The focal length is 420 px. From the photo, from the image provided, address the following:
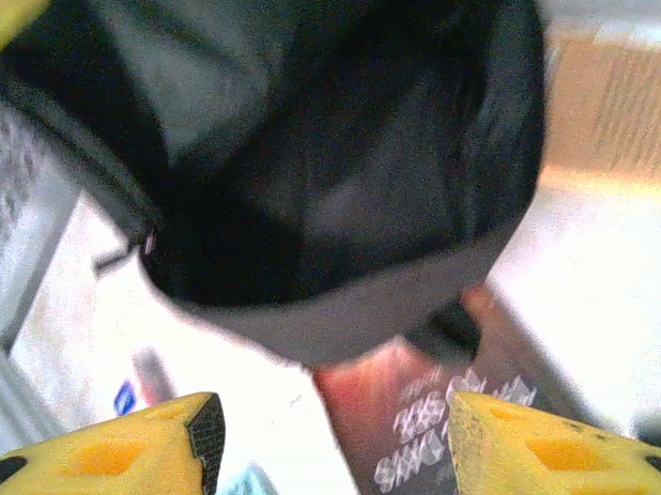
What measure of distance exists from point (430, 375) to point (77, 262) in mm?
470

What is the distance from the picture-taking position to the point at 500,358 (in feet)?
0.855

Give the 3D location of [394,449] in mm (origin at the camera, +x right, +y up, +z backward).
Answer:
(42, -133, -273)

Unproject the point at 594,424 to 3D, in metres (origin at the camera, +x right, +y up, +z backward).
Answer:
(0.150, -0.101, -0.234)

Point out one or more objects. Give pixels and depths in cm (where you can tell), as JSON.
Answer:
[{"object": "red book", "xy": [418, 421], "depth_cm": 27.2}, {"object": "student bag", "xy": [343, 153]}]

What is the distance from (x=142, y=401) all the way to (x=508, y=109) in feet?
1.249

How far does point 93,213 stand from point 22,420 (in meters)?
0.273

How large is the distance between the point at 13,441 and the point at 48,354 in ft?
0.381

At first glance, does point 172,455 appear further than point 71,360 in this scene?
No

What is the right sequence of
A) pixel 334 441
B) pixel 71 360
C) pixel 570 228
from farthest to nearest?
1. pixel 71 360
2. pixel 334 441
3. pixel 570 228

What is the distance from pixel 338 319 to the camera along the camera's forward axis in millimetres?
225

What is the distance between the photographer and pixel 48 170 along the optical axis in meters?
0.570

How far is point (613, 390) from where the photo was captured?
23.6 cm

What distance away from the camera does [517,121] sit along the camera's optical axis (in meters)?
0.221

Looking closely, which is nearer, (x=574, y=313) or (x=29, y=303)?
(x=574, y=313)

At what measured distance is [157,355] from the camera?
0.426 meters

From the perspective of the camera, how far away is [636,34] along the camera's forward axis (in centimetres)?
26.3

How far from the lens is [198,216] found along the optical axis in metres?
0.291
